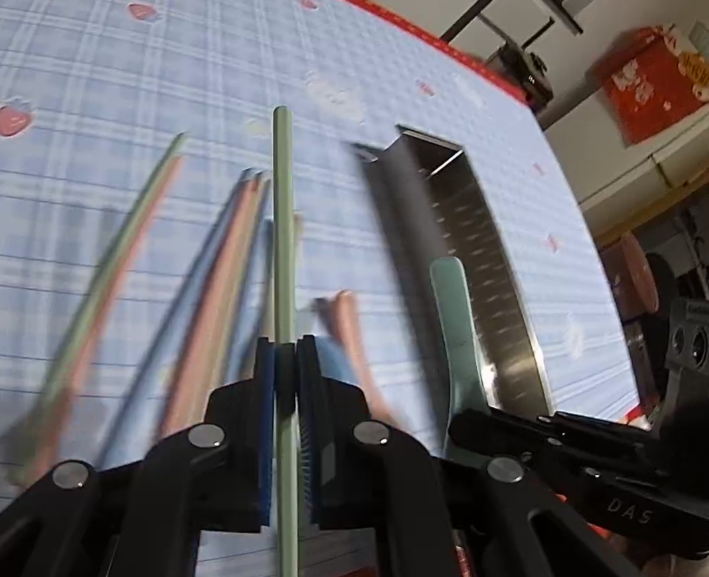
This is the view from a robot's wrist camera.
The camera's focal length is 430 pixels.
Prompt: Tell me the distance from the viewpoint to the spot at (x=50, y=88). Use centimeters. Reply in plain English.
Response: The distance from the camera to the spot at (x=50, y=88) is 19.8 centimeters.

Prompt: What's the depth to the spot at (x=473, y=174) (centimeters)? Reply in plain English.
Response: The distance from the camera to the spot at (x=473, y=174) is 38.8 centimeters.

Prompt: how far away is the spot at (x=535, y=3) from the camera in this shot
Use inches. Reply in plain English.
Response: Relative to the camera, the spot at (x=535, y=3) sits at a depth of 52.5 inches.

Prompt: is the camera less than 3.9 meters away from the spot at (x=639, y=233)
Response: yes

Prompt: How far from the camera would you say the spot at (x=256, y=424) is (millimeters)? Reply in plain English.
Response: Measured from the camera, the spot at (x=256, y=424) is 85 millimeters away.

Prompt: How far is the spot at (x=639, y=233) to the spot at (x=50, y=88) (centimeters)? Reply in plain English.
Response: The estimated distance from the spot at (x=50, y=88) to the spot at (x=639, y=233) is 260.4 centimeters.

